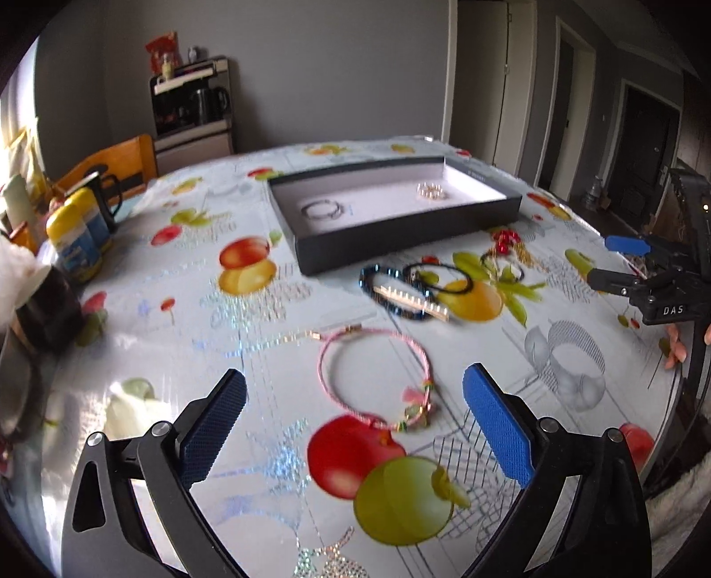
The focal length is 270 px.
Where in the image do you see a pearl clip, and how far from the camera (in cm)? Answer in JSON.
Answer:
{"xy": [430, 191], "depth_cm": 36.8}

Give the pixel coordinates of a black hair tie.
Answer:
[440, 278]

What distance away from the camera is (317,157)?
52.6 centimetres

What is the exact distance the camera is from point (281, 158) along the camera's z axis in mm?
530

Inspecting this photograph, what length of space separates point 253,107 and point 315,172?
1189 mm

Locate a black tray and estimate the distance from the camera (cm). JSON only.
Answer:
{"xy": [393, 235], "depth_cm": 25.0}

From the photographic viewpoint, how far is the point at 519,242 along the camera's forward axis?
289 mm

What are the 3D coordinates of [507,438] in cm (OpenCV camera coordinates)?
(4.8, 4.6, 6.8)

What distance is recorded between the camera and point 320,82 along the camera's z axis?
3.669ft

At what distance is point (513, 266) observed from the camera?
0.255m

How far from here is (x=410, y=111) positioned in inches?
54.66

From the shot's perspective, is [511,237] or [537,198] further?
[537,198]

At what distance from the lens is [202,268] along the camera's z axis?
25.4 cm

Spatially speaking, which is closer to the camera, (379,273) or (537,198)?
(379,273)

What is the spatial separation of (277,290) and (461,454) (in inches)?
7.41

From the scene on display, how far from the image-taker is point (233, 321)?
20.3 centimetres

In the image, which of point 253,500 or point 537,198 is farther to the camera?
point 537,198

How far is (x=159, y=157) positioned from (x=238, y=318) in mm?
1067

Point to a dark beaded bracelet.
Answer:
(366, 280)

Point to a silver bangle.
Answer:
[322,209]

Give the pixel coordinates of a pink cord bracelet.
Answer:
[376,378]

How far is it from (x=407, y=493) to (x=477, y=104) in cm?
258.0

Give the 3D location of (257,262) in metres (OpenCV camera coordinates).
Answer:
(-0.098, -0.031, 0.259)
